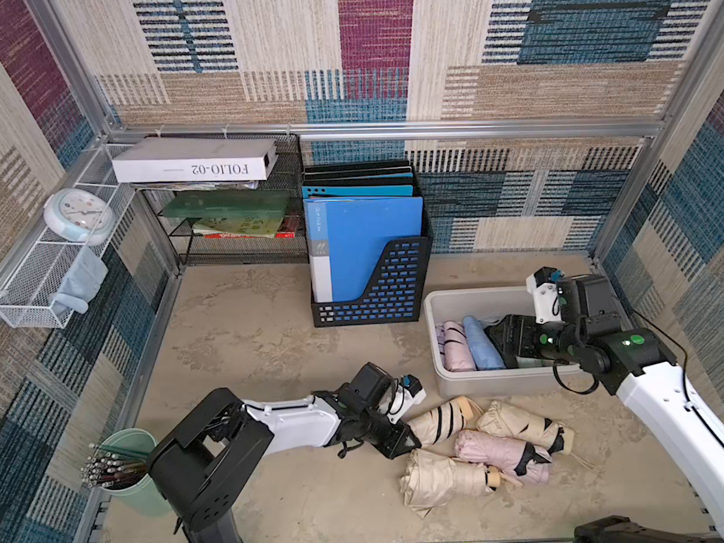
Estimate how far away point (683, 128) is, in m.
0.93
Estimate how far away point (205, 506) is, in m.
0.46
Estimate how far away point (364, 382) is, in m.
0.74
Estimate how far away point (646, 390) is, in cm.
49.8
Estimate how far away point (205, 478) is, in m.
0.47
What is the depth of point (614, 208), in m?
1.13
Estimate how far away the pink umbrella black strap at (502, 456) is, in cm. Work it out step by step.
Physical size ≈ 18.5 cm
Edges: (453, 445), (551, 467)
Apparent size = √((551 - 453)² + (467 - 445)²) = 100 px
Focal length ≈ 440 px
Depth = focal length · physical size / apparent size = 440 · 18.5 / 100 = 81.4 cm
